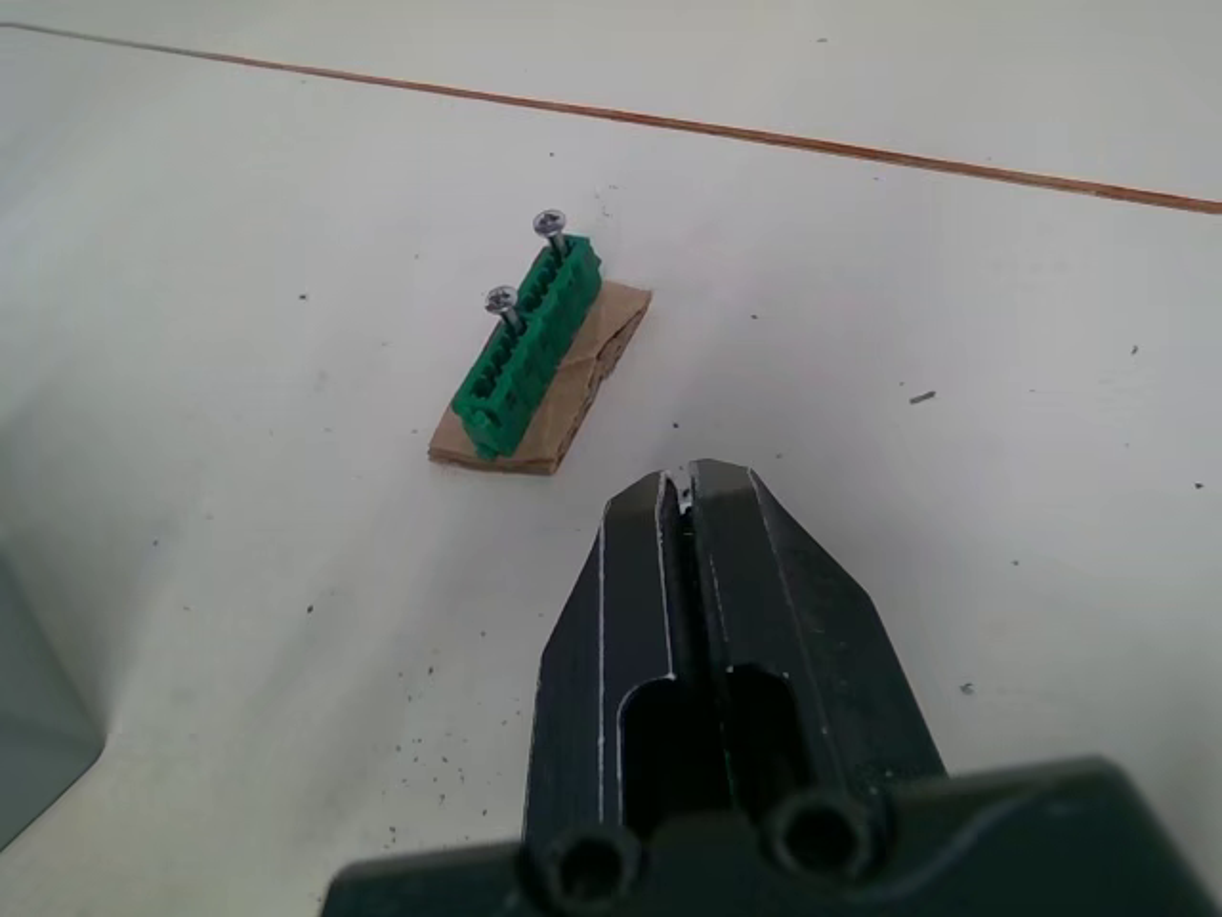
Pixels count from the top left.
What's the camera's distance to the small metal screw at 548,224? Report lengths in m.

approx. 0.15 metres

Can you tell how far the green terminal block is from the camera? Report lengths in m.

approx. 0.13 metres

